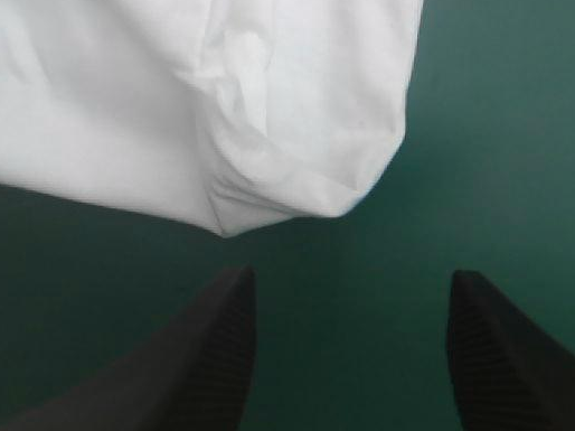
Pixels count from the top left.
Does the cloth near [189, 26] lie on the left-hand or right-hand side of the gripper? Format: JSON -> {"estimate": "left"}
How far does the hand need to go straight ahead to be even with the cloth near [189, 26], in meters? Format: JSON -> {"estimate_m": 0.061}
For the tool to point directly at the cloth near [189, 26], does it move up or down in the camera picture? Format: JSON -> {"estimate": "up"}
